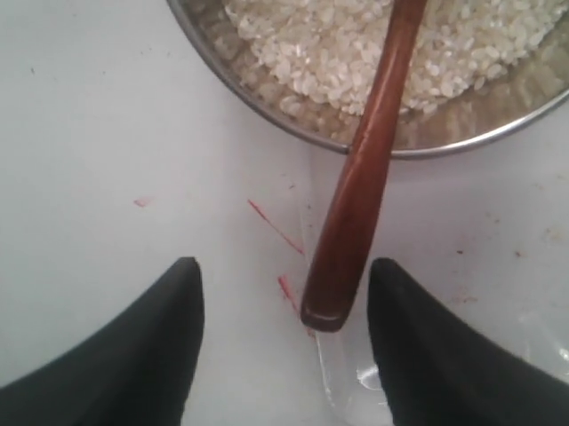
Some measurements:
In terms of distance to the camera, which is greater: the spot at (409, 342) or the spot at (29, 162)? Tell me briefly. The spot at (29, 162) is the farther one.
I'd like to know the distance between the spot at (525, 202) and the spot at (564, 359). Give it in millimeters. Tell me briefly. I get 97 mm.
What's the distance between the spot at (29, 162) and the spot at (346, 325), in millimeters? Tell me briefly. Around 174 mm, point to point.
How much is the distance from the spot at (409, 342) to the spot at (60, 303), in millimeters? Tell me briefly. Estimated: 198 mm.
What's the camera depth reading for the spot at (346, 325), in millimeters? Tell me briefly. Maybe 232 mm.
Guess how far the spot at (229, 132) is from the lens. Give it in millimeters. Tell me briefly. Somewhere near 201 mm.
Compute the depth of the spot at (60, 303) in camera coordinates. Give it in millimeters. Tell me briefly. The camera is 226 mm from the spot at (60, 303).
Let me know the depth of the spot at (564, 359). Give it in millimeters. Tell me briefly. Depth: 240 mm.
